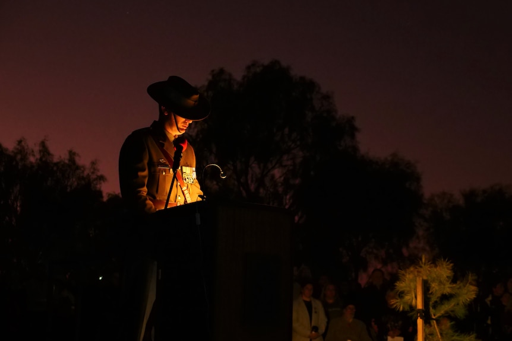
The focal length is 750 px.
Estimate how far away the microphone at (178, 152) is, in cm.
460.2
